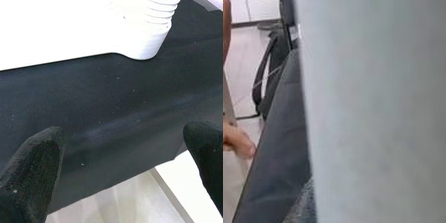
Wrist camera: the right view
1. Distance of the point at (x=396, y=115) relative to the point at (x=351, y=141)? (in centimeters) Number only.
0.7
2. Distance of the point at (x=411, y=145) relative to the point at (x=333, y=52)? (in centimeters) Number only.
1.3
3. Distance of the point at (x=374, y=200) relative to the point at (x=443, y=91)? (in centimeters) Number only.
1.6
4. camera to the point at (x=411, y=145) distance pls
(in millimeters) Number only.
50
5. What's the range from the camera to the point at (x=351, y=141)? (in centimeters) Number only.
5.3
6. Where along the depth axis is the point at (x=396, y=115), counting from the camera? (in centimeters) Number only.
4.9
